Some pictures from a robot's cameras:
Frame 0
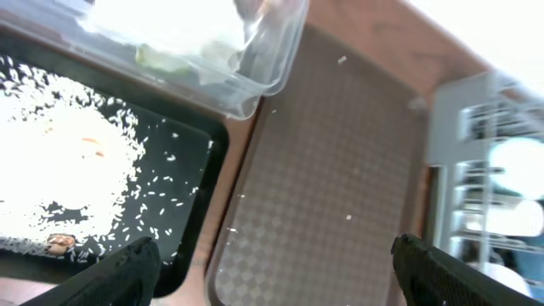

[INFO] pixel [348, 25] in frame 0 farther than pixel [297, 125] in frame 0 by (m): 0.069
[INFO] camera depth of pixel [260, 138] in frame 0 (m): 0.358
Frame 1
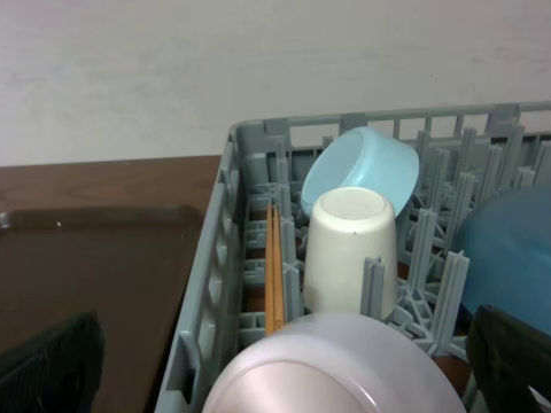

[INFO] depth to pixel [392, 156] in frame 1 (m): 0.309
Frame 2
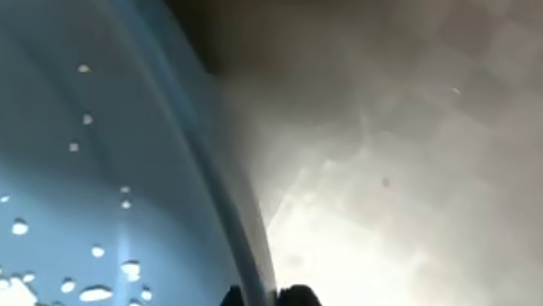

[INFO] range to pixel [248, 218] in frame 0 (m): 0.339
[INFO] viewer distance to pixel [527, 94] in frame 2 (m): 0.146
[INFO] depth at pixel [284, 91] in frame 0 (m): 0.384
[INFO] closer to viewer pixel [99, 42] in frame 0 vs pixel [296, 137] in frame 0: pixel [99, 42] in frame 0
